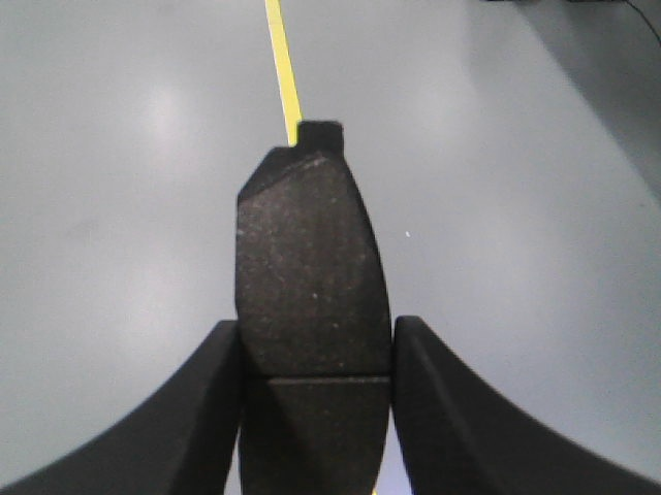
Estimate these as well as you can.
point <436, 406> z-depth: 8.4 cm.
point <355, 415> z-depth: 11.0 cm.
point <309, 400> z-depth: 10.8 cm.
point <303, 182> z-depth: 11.3 cm.
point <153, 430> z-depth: 7.4 cm.
